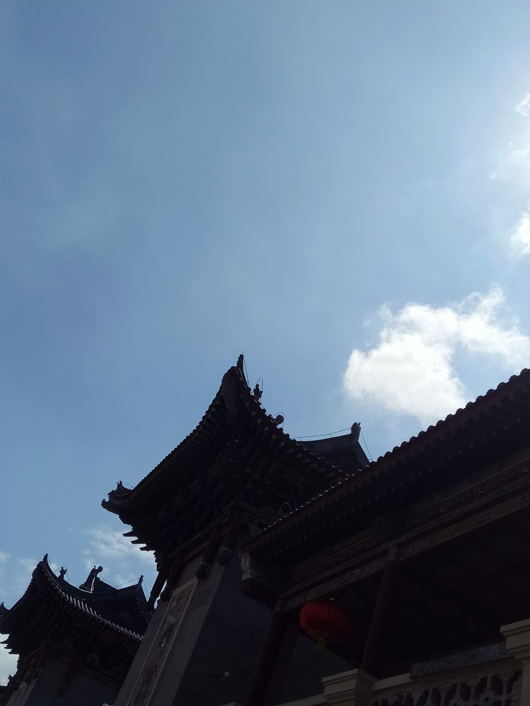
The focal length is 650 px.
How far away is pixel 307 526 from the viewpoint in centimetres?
1106

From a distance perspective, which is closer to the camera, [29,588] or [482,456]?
[482,456]

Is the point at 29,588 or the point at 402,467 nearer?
the point at 402,467

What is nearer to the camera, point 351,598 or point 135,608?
point 351,598

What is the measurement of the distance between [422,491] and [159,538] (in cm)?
1128

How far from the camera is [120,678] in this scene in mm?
24391

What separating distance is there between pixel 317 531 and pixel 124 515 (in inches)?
437

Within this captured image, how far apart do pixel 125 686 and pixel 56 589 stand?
938 cm

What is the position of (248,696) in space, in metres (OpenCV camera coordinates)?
(-0.26, 5.58, 10.52)

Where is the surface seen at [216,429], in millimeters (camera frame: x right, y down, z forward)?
(-1209, 1927, 16203)

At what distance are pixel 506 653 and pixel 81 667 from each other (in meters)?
21.8

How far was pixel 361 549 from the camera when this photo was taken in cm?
1025

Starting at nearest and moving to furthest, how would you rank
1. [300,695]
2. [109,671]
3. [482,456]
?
[482,456]
[300,695]
[109,671]

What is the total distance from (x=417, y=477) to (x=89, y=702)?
19837mm

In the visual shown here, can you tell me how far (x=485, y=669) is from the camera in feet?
22.0

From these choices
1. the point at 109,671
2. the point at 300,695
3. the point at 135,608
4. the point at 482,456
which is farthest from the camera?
the point at 135,608

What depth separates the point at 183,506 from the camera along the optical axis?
17766 mm

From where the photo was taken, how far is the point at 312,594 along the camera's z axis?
11.0 meters

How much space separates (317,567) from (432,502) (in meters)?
2.91

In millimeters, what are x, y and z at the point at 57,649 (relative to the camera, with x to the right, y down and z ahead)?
(-7813, 11154, 24344)

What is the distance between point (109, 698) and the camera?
78.7 feet

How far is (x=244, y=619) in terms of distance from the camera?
47.5 feet

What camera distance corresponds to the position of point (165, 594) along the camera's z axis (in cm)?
1694
